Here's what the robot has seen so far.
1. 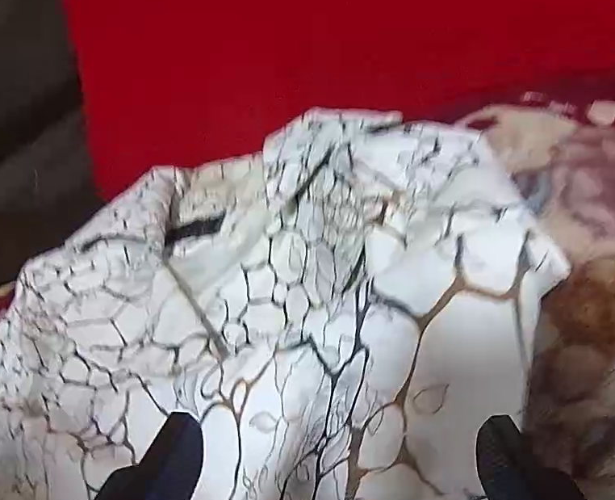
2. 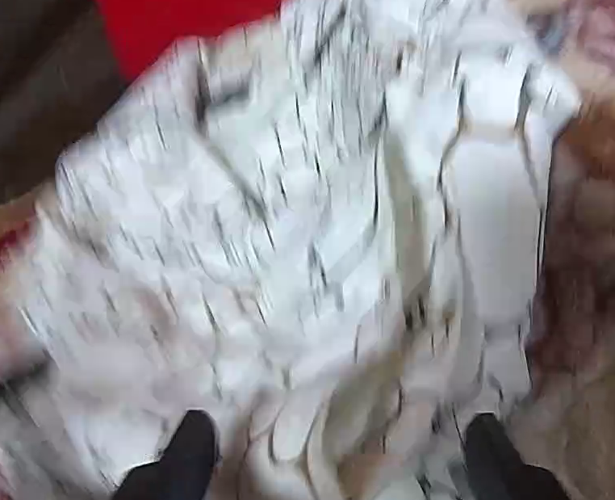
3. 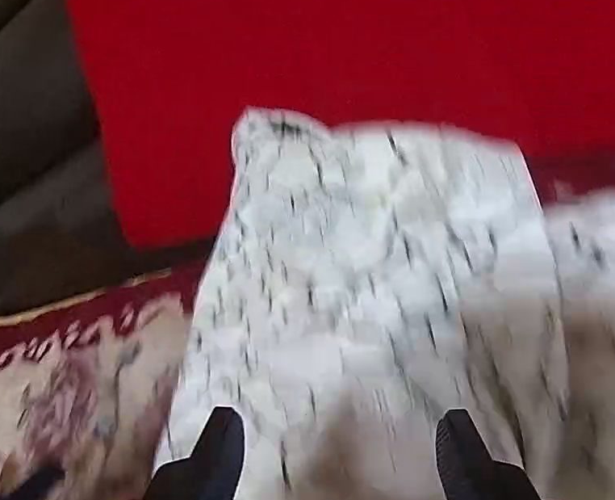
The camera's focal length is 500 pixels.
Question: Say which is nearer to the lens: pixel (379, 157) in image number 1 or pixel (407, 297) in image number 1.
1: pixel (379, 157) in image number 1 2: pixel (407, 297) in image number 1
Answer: 2

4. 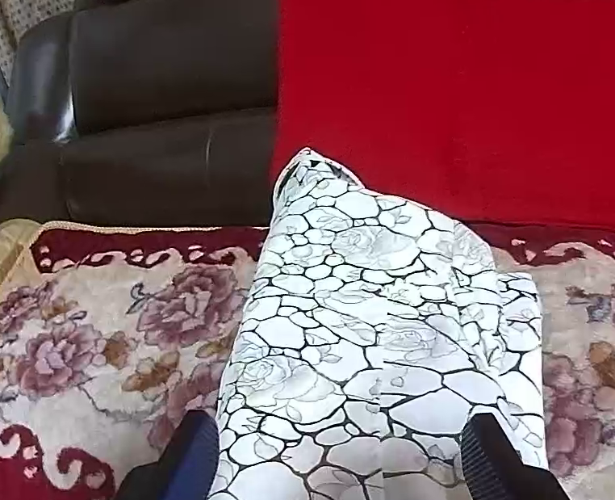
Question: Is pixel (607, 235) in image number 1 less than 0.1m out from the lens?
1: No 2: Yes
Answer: 1

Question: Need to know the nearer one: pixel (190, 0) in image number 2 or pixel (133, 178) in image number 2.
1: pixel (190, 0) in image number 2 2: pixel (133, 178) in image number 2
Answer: 2

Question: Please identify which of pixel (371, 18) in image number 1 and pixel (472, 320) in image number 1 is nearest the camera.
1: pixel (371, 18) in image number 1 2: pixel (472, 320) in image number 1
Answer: 2

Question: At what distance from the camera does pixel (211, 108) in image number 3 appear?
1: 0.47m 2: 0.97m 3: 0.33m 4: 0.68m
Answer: 1

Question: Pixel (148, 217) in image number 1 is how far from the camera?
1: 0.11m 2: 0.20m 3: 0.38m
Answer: 3

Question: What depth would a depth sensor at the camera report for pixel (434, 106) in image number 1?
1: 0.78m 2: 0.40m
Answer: 2

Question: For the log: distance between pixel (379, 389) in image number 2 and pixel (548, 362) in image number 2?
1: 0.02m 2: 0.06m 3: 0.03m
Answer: 2

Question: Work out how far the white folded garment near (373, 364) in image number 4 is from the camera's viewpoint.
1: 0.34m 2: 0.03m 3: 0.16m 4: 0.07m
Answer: 1

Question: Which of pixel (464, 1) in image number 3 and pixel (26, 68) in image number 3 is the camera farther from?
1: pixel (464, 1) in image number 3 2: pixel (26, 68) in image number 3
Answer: 2

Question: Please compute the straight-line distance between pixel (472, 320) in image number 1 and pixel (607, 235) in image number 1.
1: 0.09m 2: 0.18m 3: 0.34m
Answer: 1

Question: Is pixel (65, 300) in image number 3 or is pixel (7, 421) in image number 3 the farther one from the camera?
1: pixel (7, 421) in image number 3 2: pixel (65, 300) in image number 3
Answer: 2

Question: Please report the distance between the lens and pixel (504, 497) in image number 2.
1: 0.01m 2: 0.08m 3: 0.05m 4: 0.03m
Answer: 2

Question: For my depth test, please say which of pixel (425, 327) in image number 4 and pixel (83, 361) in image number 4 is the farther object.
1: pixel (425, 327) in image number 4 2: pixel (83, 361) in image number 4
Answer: 2

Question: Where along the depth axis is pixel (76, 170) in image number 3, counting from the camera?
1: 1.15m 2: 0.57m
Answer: 2

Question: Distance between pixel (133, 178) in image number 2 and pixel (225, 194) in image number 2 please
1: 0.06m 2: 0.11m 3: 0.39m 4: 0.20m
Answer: 2

